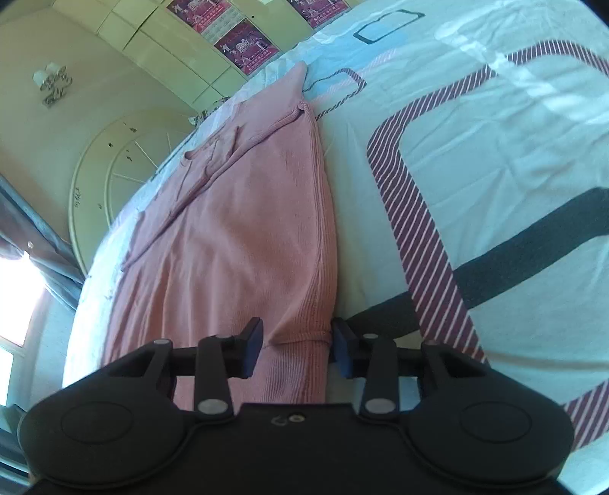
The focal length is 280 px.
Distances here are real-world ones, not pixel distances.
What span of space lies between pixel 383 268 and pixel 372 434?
0.112 metres

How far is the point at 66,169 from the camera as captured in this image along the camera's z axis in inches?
43.85

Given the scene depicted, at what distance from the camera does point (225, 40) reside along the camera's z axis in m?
1.870

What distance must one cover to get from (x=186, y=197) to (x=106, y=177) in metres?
1.296

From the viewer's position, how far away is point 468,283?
11.6cm

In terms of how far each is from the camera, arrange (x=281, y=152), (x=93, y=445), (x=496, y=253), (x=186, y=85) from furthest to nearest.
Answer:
(x=186, y=85), (x=281, y=152), (x=496, y=253), (x=93, y=445)

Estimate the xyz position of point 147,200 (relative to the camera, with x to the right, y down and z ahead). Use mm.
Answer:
(-428, -167, 712)

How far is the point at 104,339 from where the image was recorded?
45.6 centimetres

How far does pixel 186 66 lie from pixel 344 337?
2.819 metres

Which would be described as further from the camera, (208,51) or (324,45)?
(208,51)

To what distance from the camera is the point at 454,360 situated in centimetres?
7.7

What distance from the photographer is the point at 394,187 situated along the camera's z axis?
17.3cm

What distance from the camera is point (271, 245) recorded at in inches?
8.77

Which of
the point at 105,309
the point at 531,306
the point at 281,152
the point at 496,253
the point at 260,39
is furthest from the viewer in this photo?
the point at 260,39

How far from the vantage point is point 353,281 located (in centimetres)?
16.1

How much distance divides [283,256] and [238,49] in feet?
8.555

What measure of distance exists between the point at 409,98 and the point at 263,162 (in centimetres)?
17.5

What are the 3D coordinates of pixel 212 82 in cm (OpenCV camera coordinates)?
(-80.0, -164.7, 218.2)

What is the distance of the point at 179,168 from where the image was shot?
1.992ft

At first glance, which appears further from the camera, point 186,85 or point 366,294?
point 186,85

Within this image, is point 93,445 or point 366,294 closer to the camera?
point 93,445

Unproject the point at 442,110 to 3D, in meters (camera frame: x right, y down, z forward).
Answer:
(0.108, -0.112, 0.172)

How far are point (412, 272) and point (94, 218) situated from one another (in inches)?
58.77
